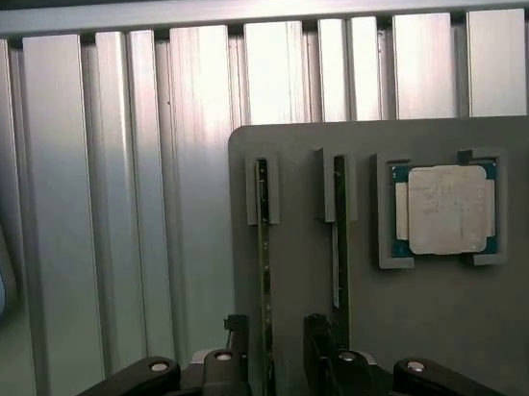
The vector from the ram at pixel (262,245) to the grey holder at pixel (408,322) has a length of 9.1 centimeters.
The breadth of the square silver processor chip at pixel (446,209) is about 3.9 centimeters.
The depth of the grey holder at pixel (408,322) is 19.9 centimeters.
